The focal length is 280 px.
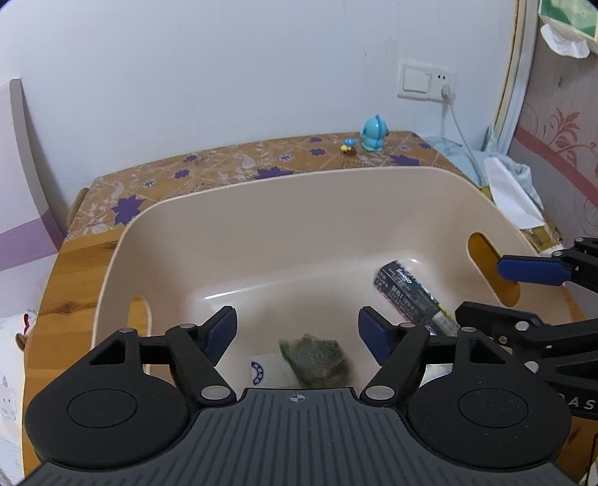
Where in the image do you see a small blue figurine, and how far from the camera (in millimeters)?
[372, 134], 478 millimeters

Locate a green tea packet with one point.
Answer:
(316, 359)

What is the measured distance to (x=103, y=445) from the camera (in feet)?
0.114

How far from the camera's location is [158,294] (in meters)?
0.211

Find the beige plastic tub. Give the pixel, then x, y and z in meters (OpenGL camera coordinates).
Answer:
[240,238], at (-0.050, 0.005, -0.243)

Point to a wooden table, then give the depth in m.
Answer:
[64,277], 0.289 m

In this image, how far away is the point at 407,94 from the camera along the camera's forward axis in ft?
1.738

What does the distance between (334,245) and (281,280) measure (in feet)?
0.214

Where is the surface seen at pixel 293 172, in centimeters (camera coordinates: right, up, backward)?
(-0.6, 11.7, -44.6)

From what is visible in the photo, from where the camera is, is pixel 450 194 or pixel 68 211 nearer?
pixel 450 194

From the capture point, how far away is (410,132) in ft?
1.932

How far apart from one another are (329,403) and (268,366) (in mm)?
168

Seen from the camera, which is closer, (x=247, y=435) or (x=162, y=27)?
(x=247, y=435)

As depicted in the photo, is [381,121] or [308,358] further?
[381,121]

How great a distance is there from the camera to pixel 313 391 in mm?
62

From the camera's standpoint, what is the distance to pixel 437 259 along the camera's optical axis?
279 mm

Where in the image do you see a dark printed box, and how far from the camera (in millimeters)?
(410, 298), 248 millimeters

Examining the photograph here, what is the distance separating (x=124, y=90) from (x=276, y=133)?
1.051ft

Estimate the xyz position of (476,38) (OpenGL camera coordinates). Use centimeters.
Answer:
(44.6, 51.1, -43.6)

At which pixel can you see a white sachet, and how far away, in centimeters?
(268, 371), 20.8 centimeters

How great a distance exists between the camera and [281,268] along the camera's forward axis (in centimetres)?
28.2

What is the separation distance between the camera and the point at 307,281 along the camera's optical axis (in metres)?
0.286

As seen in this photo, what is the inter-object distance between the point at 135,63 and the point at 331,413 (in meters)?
0.549
